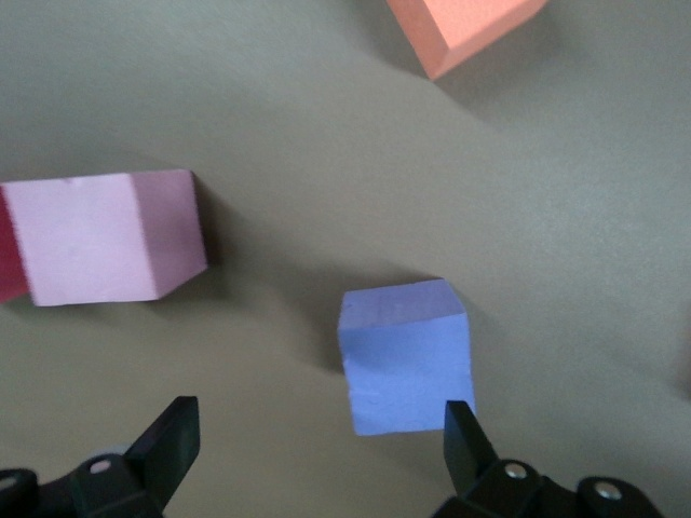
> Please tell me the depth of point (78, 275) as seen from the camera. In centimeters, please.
Depth: 19.4 cm.
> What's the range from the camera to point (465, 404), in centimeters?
That's 14.4 cm.
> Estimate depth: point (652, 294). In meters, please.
Estimated at 0.237 m.
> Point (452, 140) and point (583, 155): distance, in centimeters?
About 7.0 cm.
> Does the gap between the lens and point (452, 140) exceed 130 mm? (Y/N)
Y
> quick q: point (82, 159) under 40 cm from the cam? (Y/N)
Y
